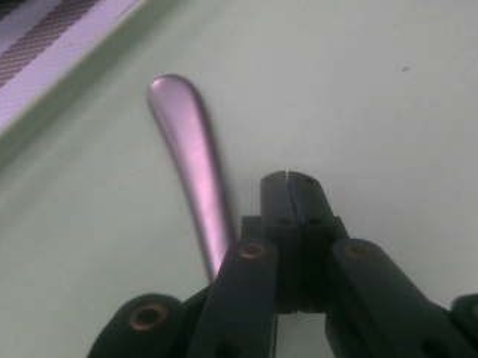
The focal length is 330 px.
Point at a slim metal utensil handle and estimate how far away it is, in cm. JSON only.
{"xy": [175, 102], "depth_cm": 12.0}
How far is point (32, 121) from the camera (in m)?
0.11
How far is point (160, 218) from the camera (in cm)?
11.1
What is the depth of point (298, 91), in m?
0.12
